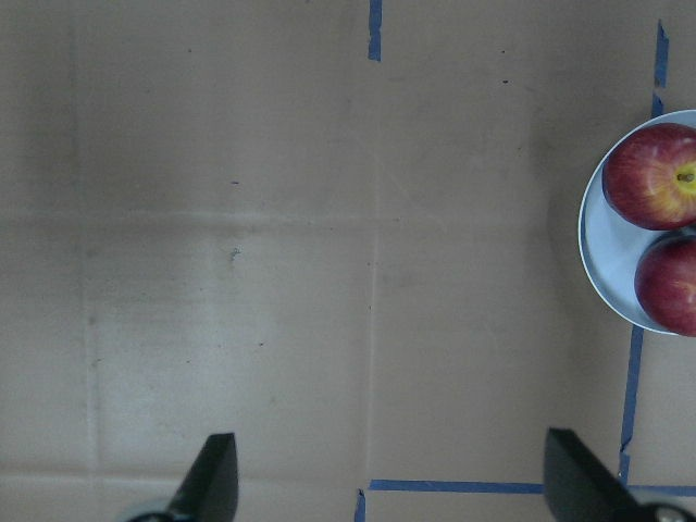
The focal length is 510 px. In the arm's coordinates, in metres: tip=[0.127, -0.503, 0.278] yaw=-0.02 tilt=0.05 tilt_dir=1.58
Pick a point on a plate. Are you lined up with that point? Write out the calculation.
Plate: at (612, 244)
Where the gripper would land: (367, 311)
Error right in the picture ≈ 0.205 m
Error up in the picture ≈ 0.054 m
Picture right, in the arm's axes = (cos(yaw), sin(yaw)) = (cos(-0.02), sin(-0.02)) = (1.000, -0.020)
Picture up, in the arm's axes = (-sin(yaw), cos(yaw)) = (0.020, 1.000)
Move = error right * picture right + error up * picture up = 0.205 * (1.000, -0.020) + 0.054 * (0.020, 1.000) = (0.206, 0.050) m
New position = tip + move = (0.127, -0.503) + (0.206, 0.050) = (0.333, -0.453) m
Length of the move = sqrt(0.206^2 + 0.050^2) = 0.212 m
Lined up (within 0.02 m)? 0.212 >= 0.02, so no
